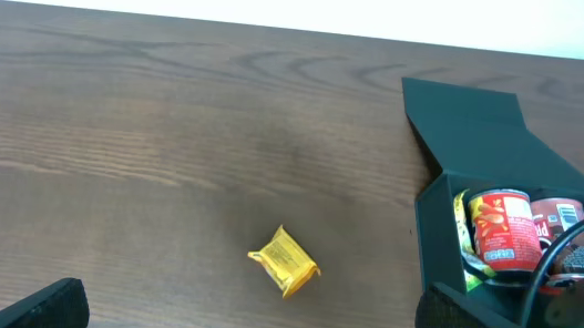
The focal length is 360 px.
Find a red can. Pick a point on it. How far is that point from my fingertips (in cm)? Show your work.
Where the fingertips would meet: pixel (246, 298), depth ≈ 9.5 cm
Red can: pixel (506, 243), depth ≈ 41.0 cm
Ahead = object depth - fingertip depth = 41.0 - 9.5 = 31.5 cm
Right of the fingertips ≈ 29.7 cm
Down from the fingertips ≈ 4.9 cm
Distance = sqrt(ahead^2 + right^2 + down^2) = sqrt(31.5^2 + 29.7^2 + 4.9^2) = 43.6 cm
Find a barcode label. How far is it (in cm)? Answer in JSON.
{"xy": [565, 208], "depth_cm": 43.3}
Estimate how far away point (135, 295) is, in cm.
42.4
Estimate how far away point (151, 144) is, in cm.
52.9
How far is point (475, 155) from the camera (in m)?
0.475
